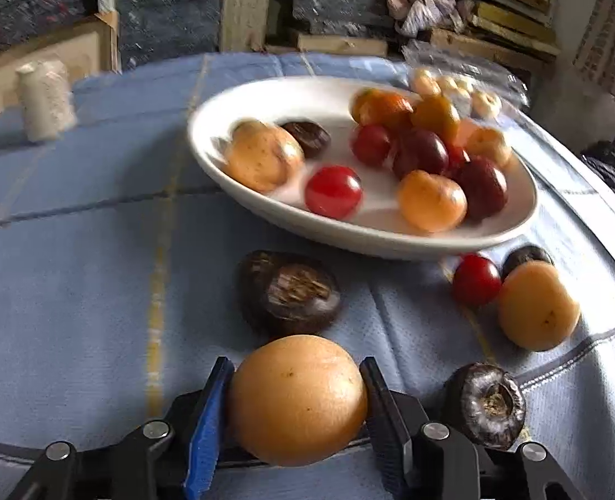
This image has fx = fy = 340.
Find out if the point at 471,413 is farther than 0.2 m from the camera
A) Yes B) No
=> B
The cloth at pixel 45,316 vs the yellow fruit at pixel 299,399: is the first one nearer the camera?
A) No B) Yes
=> A
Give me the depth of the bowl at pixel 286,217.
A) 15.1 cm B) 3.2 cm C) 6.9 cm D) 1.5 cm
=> A
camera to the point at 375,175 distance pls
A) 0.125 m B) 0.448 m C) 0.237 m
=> C
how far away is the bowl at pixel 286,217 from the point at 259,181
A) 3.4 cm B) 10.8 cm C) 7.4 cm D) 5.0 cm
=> D
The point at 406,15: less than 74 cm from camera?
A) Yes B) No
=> B
